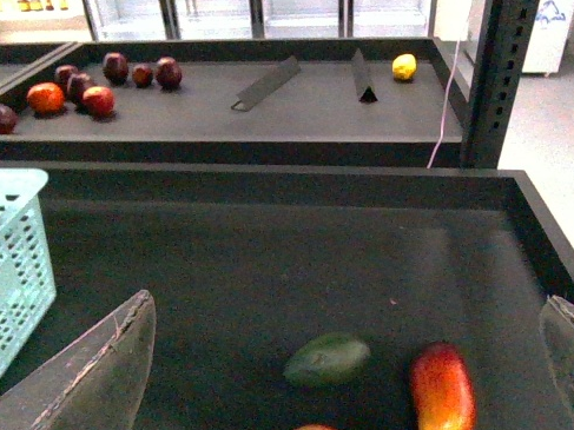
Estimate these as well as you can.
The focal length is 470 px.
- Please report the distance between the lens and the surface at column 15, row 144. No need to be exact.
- about 98 cm
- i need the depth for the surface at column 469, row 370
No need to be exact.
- about 54 cm
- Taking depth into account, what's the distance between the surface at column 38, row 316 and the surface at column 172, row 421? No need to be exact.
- about 24 cm
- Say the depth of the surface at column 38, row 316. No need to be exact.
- about 61 cm
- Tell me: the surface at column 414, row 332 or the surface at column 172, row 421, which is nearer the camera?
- the surface at column 172, row 421
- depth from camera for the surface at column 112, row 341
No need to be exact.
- about 8 cm
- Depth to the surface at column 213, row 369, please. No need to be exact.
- about 56 cm
